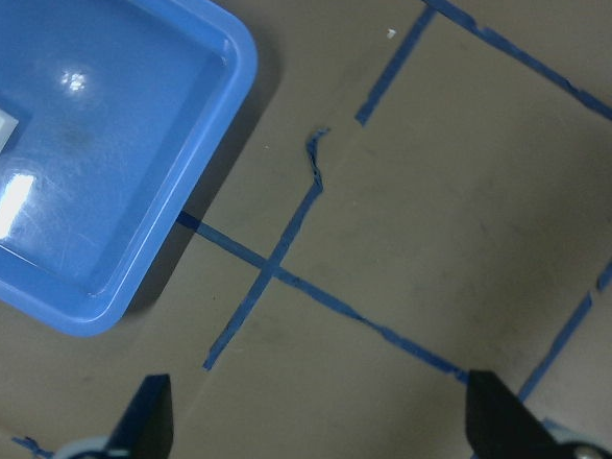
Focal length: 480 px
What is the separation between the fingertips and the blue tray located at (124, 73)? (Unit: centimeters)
~29.0 cm.
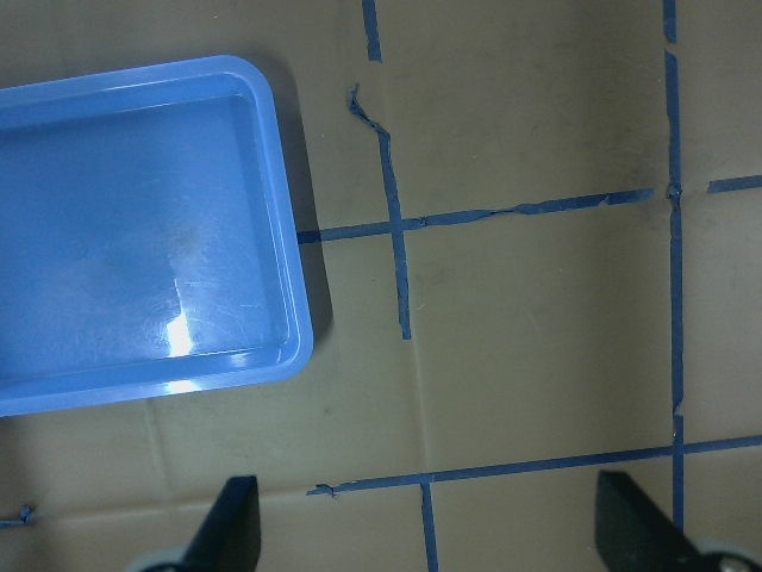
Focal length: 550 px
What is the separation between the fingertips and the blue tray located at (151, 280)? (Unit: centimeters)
~39.0 cm.
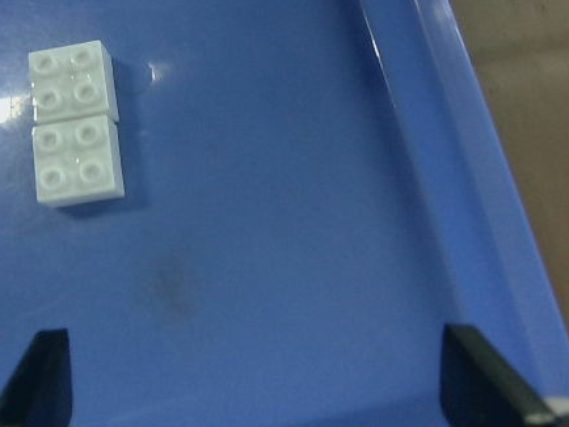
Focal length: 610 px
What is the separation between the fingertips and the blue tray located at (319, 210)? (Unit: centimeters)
~10.1 cm.
